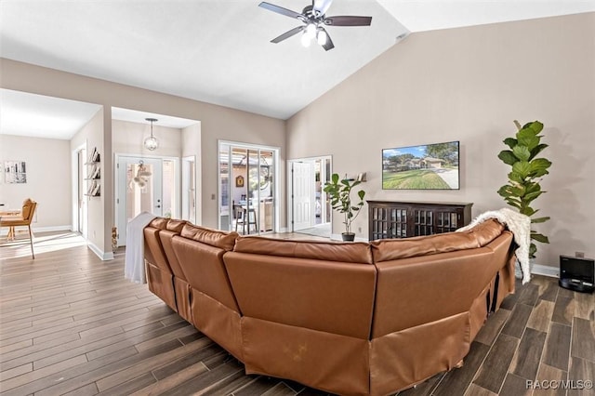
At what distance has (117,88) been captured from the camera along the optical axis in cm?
495

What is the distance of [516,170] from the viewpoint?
3758 mm

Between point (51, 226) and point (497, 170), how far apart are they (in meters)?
10.9

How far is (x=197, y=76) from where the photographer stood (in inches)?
204

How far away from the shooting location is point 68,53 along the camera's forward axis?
159 inches

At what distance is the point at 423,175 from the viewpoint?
5.29m

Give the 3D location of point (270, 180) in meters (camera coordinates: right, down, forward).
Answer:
(-0.76, -0.48, 7.67)

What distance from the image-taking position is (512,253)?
9.46 feet

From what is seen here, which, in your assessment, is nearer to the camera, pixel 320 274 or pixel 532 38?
pixel 320 274

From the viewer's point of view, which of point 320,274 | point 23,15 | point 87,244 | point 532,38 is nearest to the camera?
point 320,274

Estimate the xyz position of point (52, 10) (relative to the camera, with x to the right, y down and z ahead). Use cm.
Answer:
(-294, -225, 332)

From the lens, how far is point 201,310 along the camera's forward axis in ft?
7.43

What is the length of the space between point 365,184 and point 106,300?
5021 mm

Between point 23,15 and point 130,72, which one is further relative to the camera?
point 130,72

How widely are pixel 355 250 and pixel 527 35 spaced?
4.90 metres

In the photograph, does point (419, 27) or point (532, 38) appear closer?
point (532, 38)

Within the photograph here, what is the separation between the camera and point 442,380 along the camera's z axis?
1.82m

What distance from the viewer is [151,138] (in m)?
6.13

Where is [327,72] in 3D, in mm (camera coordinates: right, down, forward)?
(646, -2692, 5922)

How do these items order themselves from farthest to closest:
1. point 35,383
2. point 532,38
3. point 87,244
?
1. point 87,244
2. point 532,38
3. point 35,383

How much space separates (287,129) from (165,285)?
5873mm

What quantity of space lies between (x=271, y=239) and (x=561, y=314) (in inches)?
123

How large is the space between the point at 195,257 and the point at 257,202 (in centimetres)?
539
